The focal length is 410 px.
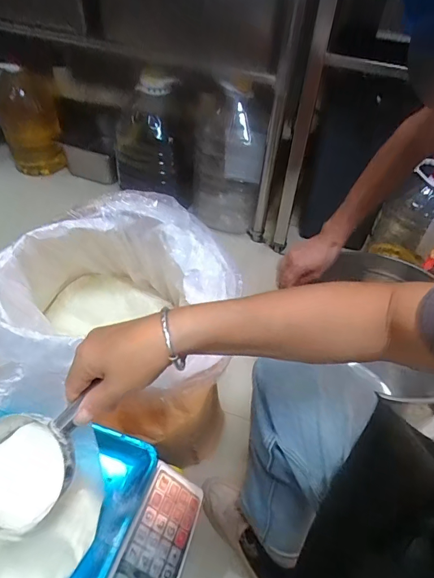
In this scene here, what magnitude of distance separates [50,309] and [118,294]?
13.0cm

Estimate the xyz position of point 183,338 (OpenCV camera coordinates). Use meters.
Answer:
(-0.027, 0.040, 0.324)

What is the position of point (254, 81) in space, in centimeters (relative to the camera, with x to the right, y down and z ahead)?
(9.8, -54.0, 104.9)

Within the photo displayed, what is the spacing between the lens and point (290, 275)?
2.281ft

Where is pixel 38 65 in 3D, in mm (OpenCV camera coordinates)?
(-646, -810, 1475)

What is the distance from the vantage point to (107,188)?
1541mm

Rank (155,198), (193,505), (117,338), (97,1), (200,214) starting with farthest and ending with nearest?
(200,214) > (97,1) > (155,198) > (193,505) > (117,338)

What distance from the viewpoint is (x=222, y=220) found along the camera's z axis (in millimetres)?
1382

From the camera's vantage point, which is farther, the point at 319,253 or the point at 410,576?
the point at 319,253

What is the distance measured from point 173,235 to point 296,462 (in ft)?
1.194

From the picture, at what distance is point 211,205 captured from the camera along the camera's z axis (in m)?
1.341

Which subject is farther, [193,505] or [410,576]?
[193,505]

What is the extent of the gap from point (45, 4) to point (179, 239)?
103.8cm

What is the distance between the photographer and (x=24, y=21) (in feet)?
4.125

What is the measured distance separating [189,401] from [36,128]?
4.170 feet

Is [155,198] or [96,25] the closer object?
[155,198]

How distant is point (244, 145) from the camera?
113.3cm

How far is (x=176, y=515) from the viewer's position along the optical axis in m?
0.484

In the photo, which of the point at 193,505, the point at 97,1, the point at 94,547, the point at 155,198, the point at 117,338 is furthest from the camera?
the point at 97,1

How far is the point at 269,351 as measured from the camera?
366 mm

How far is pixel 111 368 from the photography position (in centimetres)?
32.6

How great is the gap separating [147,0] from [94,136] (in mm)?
608

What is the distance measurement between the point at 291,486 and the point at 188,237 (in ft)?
1.314
